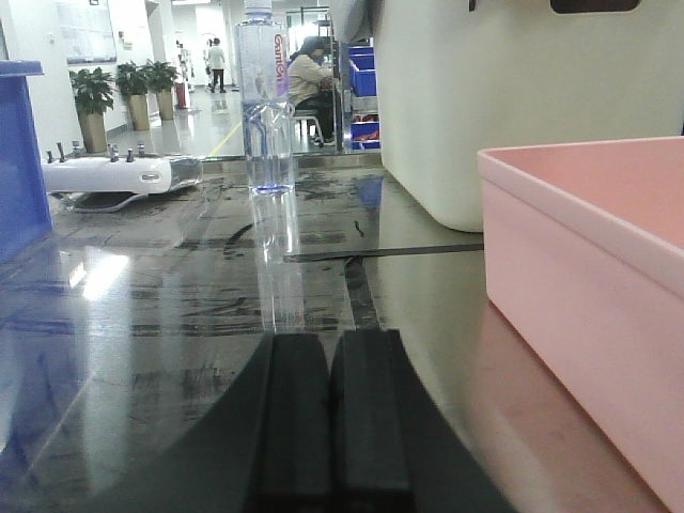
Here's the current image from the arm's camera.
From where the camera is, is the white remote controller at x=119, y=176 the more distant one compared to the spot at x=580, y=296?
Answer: Yes.
